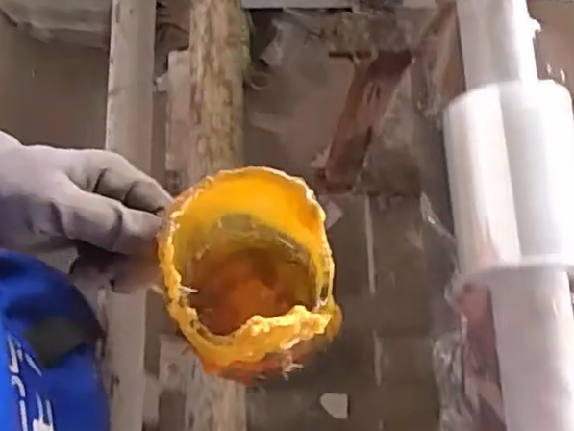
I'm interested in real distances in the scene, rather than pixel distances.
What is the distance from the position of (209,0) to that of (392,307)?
31.01 inches

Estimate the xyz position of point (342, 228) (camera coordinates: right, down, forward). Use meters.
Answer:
(0.103, 0.024, 1.226)

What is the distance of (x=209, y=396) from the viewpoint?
491 mm

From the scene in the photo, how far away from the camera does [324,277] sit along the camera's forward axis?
0.347m

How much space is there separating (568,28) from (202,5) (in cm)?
31.3

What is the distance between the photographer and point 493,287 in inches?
14.26

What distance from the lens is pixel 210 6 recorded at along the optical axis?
59.1 cm

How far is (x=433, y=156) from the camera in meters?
1.621

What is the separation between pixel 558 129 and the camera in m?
0.370

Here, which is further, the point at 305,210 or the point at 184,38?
the point at 184,38

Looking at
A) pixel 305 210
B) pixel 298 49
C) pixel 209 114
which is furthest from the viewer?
pixel 298 49

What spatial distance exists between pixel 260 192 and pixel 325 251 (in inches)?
1.81

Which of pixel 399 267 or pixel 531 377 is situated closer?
pixel 531 377

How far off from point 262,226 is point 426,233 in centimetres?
104.8

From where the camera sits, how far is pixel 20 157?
343 millimetres

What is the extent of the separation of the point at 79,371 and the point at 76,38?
1183 mm

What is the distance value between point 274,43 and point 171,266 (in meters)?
1.216

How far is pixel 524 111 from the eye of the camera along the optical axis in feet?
1.236

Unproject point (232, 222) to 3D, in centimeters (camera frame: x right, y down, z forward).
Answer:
(-3.1, 0.4, 37.0)

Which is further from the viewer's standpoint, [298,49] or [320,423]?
[298,49]

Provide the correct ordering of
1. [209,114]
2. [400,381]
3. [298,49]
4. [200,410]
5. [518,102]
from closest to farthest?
1. [518,102]
2. [200,410]
3. [209,114]
4. [400,381]
5. [298,49]

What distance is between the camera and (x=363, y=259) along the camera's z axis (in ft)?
3.937

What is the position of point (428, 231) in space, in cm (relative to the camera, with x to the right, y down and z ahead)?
(29.2, 3.3, 137.7)
